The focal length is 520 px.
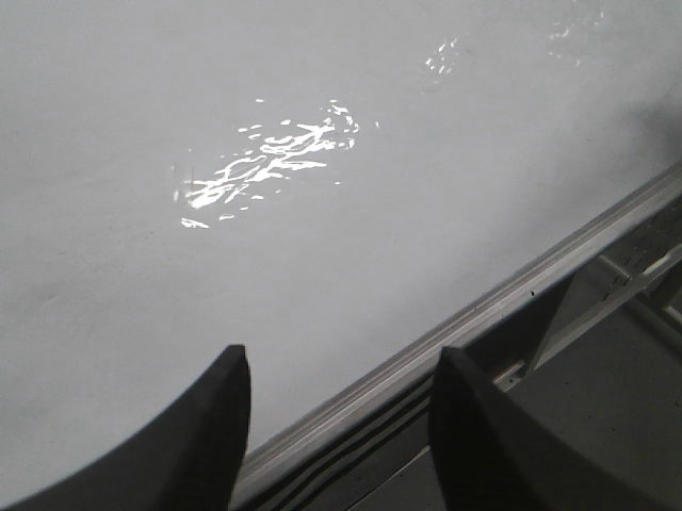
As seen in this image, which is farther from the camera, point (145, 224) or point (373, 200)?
point (373, 200)

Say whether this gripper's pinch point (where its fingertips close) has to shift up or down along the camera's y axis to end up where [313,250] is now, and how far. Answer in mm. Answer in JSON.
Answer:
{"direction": "up", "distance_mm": 25}

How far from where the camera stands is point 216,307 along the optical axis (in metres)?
0.237

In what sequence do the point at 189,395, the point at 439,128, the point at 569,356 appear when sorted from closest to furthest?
the point at 189,395, the point at 439,128, the point at 569,356

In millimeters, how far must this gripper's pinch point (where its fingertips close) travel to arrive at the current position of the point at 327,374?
150

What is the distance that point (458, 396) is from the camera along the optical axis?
0.308ft

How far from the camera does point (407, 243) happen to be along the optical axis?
0.269 meters

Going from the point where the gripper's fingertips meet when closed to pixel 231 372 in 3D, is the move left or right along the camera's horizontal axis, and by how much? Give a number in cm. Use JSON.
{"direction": "left", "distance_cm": 2.0}

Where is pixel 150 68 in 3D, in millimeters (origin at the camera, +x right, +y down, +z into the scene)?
(-78, -67, 215)

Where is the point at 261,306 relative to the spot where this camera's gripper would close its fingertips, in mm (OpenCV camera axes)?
(-37, 0, 128)

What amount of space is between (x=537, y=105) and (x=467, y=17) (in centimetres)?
6.3

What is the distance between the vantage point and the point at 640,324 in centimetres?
117.8

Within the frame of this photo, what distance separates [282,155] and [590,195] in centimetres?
18.7

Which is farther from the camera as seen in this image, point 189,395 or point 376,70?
point 376,70

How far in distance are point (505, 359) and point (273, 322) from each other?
1.449 ft

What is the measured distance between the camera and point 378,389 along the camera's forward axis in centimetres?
27.0

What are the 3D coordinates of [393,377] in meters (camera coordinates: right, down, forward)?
(0.027, 0.074, 0.273)

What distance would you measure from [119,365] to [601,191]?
0.901 ft

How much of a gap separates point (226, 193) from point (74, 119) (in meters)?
0.065

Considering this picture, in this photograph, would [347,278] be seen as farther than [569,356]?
No

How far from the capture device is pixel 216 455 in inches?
3.44

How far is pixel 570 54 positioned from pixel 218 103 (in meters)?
0.194

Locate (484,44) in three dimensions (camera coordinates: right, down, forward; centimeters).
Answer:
(7.3, -9.7, 27.1)

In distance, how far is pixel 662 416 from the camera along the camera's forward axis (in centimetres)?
105.9

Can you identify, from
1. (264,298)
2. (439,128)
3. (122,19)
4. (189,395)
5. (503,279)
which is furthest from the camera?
(503,279)

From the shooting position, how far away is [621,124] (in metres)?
0.311

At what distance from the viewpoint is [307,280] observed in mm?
251
